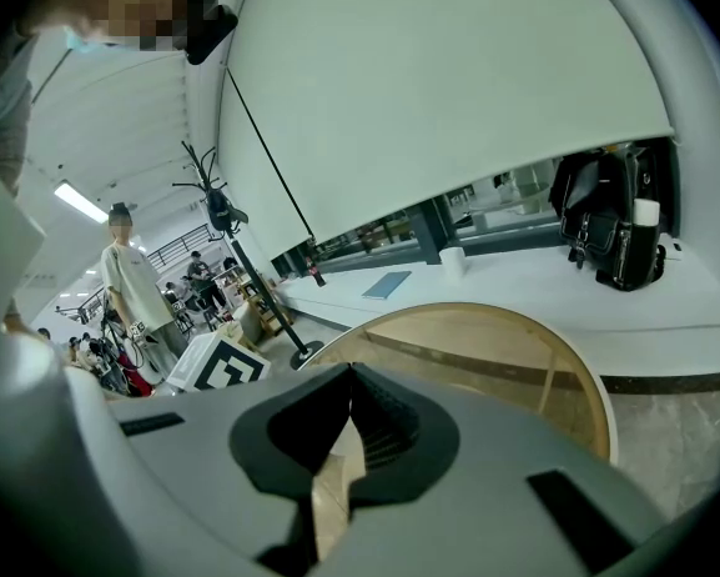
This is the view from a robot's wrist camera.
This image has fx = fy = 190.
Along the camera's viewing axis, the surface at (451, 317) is 44 cm out.
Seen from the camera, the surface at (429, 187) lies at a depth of 59 cm.
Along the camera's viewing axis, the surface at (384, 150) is 60 cm out.
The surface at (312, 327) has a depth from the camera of 183 cm.
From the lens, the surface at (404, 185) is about 64 cm away.
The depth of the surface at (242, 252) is 110 cm.
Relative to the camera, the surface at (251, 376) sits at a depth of 17 cm.
